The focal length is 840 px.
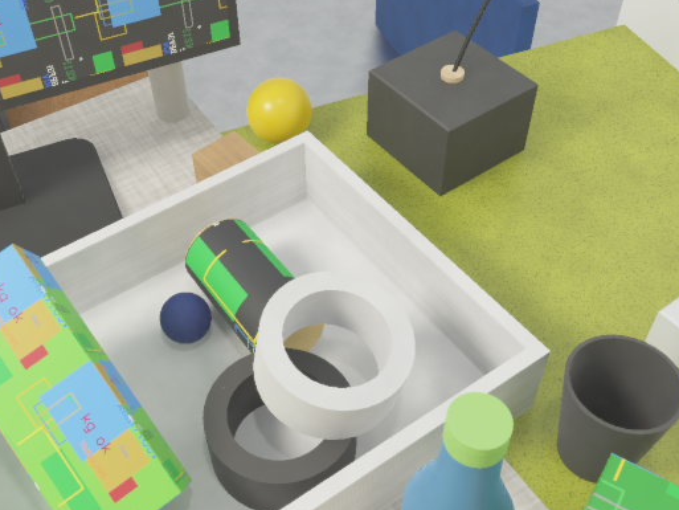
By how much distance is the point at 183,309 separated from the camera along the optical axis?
2.188ft

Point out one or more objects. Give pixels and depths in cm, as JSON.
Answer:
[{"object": "ball", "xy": [185, 318], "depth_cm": 66.6}, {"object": "bottle", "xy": [462, 486], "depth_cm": 40.9}]

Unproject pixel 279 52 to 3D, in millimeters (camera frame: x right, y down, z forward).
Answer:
(-172, -583, 2396)

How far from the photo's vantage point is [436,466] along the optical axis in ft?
1.400

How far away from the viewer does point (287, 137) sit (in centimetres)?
83.8

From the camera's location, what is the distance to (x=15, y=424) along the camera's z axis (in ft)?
1.728

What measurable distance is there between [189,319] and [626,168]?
45.8 centimetres

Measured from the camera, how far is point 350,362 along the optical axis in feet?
2.245

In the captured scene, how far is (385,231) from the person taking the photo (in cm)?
70.4

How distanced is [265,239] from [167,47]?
194 millimetres

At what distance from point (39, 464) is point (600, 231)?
1.727 feet

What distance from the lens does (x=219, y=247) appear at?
26.79 inches

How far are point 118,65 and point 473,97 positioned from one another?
12.74 inches

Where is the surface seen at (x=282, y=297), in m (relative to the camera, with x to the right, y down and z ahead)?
(-0.040, 0.030, 0.585)

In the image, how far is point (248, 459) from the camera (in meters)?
0.574
